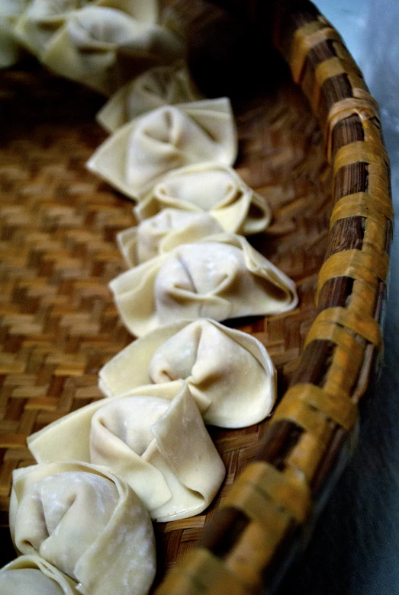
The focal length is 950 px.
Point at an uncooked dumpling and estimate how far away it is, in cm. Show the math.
Pixel: (143, 446)
Edge pixels: (51, 423), (223, 472)
Size in pixels = √((223 − 51)² + (472 − 423)²) = 179 px
Physical size ≈ 5.7 cm
Depth = focal length × physical size / size in pixels = 950 × 5.7 / 179 = 30.3 cm
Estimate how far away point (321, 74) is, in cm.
35.1
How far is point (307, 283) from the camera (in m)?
0.360
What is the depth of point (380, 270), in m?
0.275
